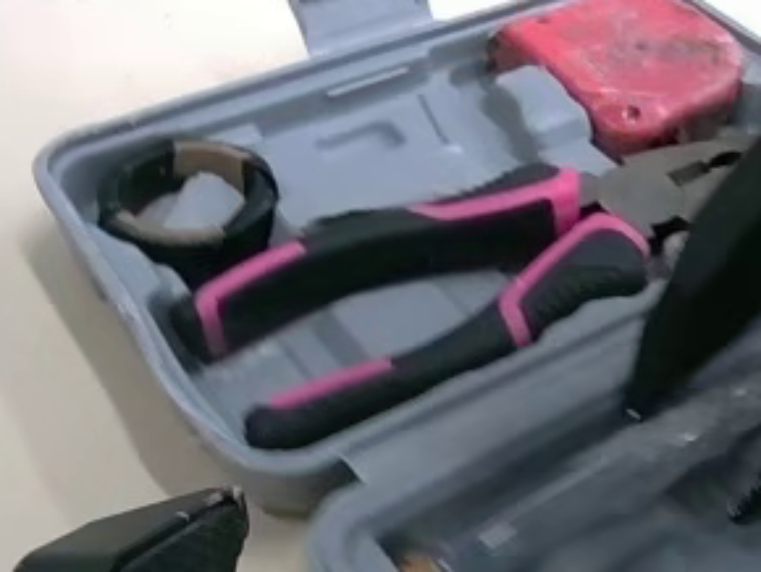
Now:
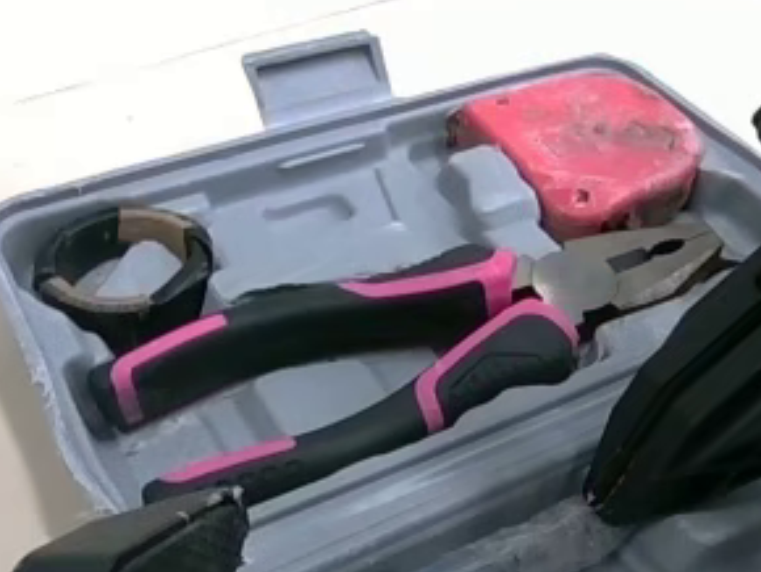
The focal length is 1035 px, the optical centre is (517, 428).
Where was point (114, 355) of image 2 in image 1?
[189, 288]
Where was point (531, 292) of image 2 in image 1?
[598, 208]
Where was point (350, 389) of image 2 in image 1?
[429, 311]
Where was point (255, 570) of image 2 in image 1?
[370, 487]
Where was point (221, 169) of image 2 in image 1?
[269, 99]
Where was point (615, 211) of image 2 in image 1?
[666, 126]
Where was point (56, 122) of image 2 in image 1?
[86, 56]
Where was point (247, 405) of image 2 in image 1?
[328, 331]
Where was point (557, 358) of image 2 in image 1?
[634, 270]
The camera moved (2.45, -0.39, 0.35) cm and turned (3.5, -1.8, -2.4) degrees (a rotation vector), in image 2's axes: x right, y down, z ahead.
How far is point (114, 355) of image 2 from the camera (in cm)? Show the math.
In image 1: (189, 288)
Lens distortion: small
With the camera's turn undone = (189, 288) rotated by (-3.5, 1.8, 2.4) degrees = (231, 340)
Shift in x = 231 − 114 = 117 px
Pixels from centre = 231 − 517 = -286 px
Depth = (focal length × move right − pixels from centre × move ahead) / shift = (1035 × 2.45 − (-286) × 0.35) / 117 = (2535.75 − (-100.1)) / 117 = 2635.85 / 117 = 22.5 cm
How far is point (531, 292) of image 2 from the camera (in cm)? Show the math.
In image 1: (598, 208)
Lens distortion: small
With the camera's turn undone = (598, 208) rotated by (-3.5, 1.8, 2.4) degrees = (638, 277)
Shift in x = 638 − 531 = 107 px
Pixels from centre = 638 − 517 = 121 px
Depth = (focal length × move right − pixels from centre × move ahead) / shift = (1035 × 2.45 − 121 × 0.35) / 107 = (2535.75 − 42.35) / 107 = 2493.4 / 107 = 23.3 cm
